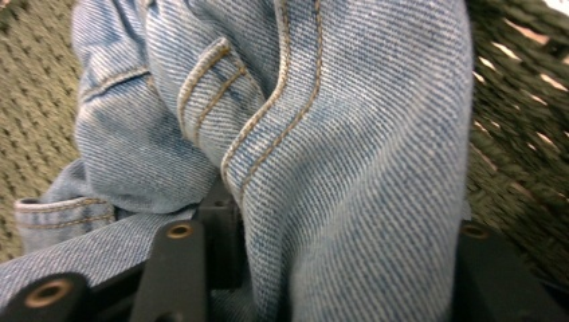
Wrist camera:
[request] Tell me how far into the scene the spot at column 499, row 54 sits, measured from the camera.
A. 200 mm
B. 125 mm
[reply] B. 125 mm
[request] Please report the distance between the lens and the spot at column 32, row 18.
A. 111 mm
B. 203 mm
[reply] B. 203 mm
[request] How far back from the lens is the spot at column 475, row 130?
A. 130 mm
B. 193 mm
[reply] A. 130 mm
